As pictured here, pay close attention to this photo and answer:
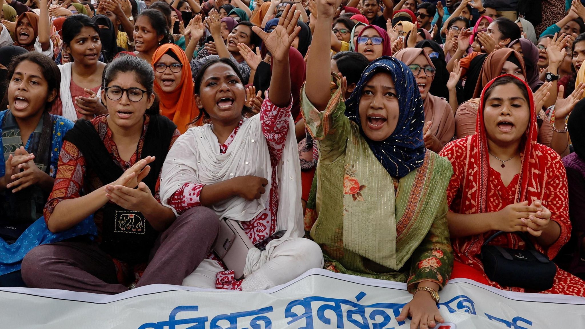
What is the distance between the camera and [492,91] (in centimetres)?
296

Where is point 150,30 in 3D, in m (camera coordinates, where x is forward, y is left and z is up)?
(5.08, 1.36, 1.28)

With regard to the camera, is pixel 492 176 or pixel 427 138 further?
pixel 427 138

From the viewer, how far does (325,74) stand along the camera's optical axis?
2328 millimetres

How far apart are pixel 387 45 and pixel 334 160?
2.69m

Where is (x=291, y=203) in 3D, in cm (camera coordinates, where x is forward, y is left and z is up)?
(271, 1, -20)

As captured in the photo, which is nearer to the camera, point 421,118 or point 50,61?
point 421,118

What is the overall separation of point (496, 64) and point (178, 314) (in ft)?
10.7

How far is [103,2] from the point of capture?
6367 mm

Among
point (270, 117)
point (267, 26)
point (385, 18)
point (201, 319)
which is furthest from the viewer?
point (385, 18)

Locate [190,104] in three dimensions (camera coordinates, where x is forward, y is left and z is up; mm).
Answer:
(4379, 841, 498)

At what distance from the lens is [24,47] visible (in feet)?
20.0

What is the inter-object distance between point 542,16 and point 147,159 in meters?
7.19

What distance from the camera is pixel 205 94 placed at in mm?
2906

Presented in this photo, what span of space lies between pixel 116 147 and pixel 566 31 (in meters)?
6.15

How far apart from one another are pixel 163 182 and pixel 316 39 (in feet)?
3.55

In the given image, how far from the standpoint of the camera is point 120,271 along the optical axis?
2779 millimetres

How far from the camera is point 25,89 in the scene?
3.02 meters

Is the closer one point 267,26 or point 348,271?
point 348,271

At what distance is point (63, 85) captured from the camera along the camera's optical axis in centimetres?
425

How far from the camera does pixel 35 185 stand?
2.89m

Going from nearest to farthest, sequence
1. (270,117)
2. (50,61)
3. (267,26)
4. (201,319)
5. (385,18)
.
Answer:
(201,319) < (270,117) < (50,61) < (267,26) < (385,18)

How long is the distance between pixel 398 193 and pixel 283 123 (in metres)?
0.67
